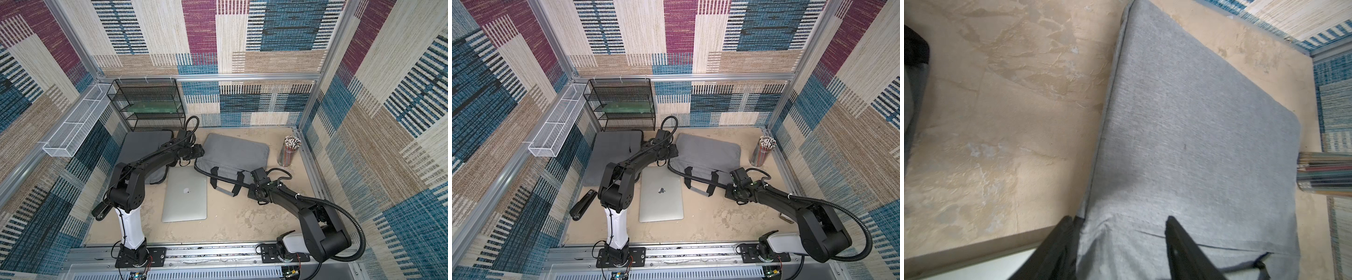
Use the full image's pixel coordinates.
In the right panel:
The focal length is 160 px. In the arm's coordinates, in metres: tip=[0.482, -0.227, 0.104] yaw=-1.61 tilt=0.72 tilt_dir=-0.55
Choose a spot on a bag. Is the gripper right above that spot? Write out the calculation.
Bag: at (1194, 121)
Where the gripper would land: (1091, 196)
Error right in the picture ≈ 0.094 m
Error up in the picture ≈ 0.075 m
Picture right, in the arm's axes = (cos(yaw), sin(yaw)) = (cos(-1.61), sin(-1.61)) = (-0.039, -0.999)
Picture up, in the arm's axes = (-sin(yaw), cos(yaw)) = (0.999, -0.039)
Move = error right * picture right + error up * picture up = 0.094 * (-0.039, -0.999) + 0.075 * (0.999, -0.039) = (0.071, -0.097) m
New position = tip + move = (0.482, -0.227) + (0.071, -0.097) = (0.553, -0.324) m
Distance to move = sqrt(0.071^2 + (-0.097)^2) = 0.120 m
Lined up (within 0.02 m)? 0.120 >= 0.02, so no
